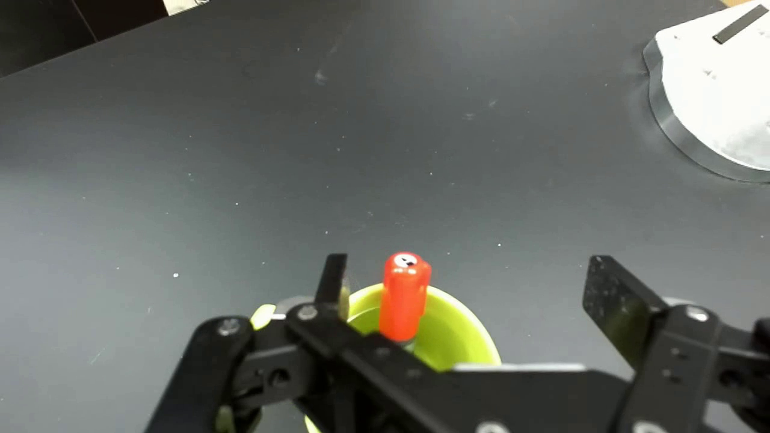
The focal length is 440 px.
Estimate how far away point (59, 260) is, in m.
0.280
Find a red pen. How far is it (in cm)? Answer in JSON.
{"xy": [403, 301], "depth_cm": 18.5}
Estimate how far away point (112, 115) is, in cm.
32.8
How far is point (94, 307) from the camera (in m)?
0.271
